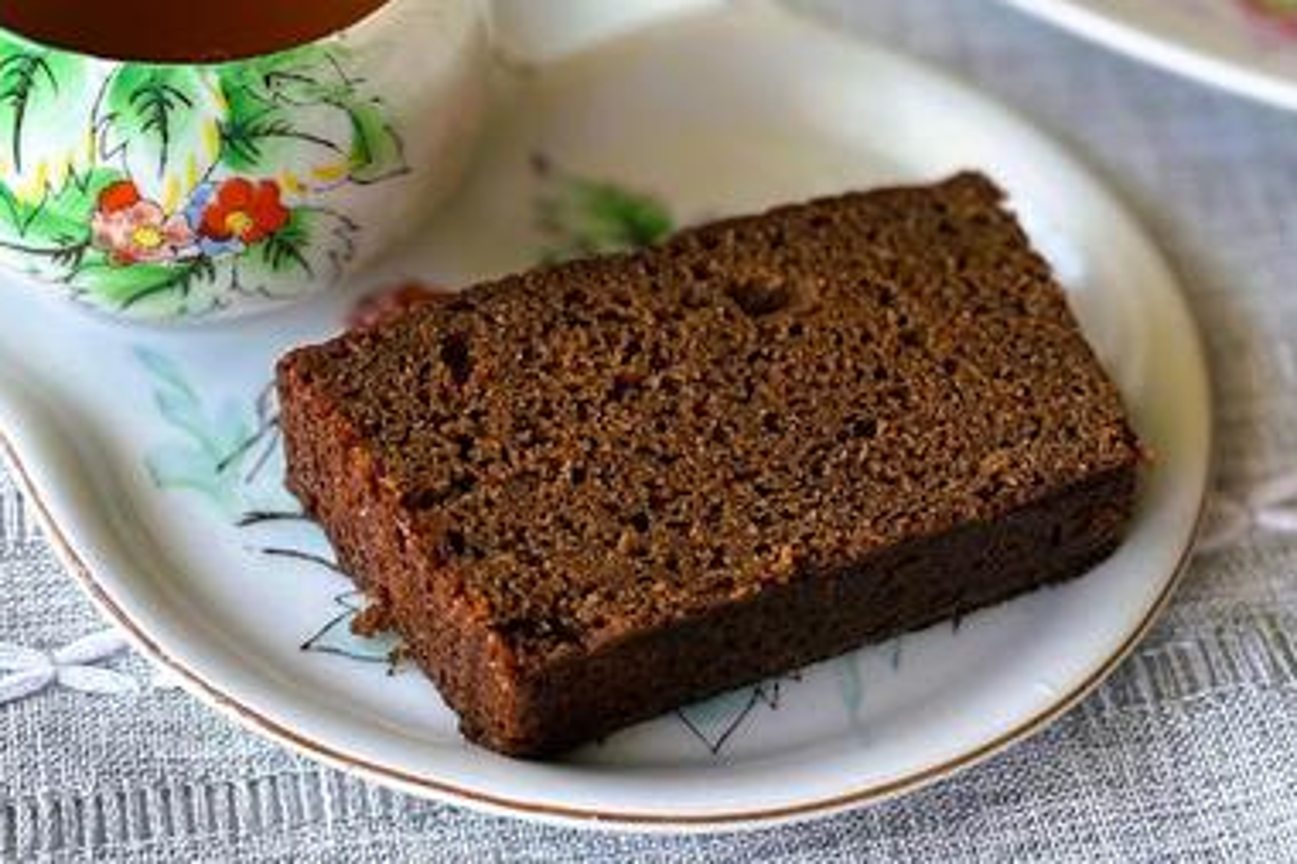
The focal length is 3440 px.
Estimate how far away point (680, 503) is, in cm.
43.4
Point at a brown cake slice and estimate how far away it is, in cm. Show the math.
Location: (711, 455)
Opposite edges: (329, 531), (1107, 380)
Apparent span = sqrt((1107 - 329)**2 + (531 - 380)**2) = 793 px
Physical span ~ 10.2 cm
Depth = focal length * physical span / apparent span = 3440 * 10.2 / 793 = 44.2 cm
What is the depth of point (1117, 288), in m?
0.499
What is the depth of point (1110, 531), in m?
0.456
